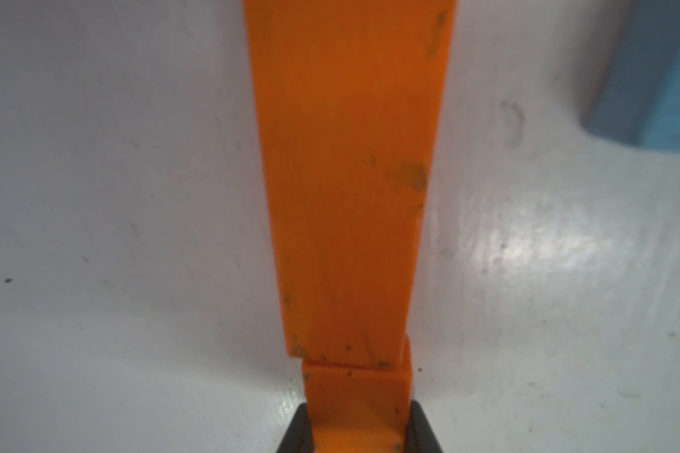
Q1. Which ways, and how much each, should the gripper shift so its fingertips land on the blue block at x=669, y=88?
A1. 1.9 inches right, 3.5 inches up, 0.6 inches back

Q2. Distance of the orange block at x=358, y=427 from the lens?
A2. 3.1 inches

